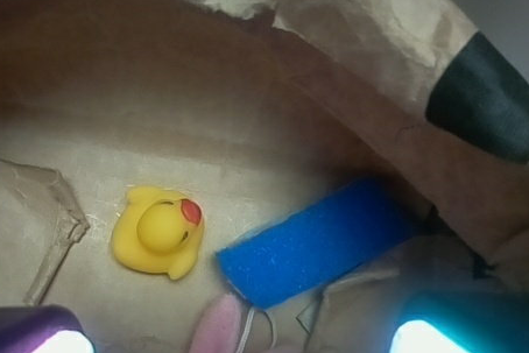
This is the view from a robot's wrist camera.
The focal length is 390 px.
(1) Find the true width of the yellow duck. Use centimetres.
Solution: To grasp the yellow duck, the gripper must open about 3.0 centimeters.
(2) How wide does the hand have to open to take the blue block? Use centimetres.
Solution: To grasp the blue block, the gripper must open about 2.7 centimeters.
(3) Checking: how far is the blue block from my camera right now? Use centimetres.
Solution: The range from the camera to the blue block is 14.1 centimeters.
